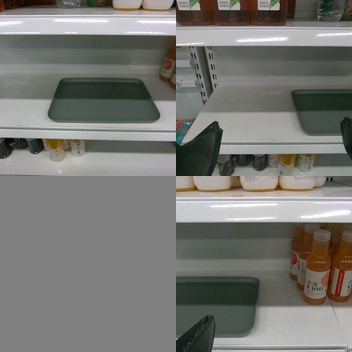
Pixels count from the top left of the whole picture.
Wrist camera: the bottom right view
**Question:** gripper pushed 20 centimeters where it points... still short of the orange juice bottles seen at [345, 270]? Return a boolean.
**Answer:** True

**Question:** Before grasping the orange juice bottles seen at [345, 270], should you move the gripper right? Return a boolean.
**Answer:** True

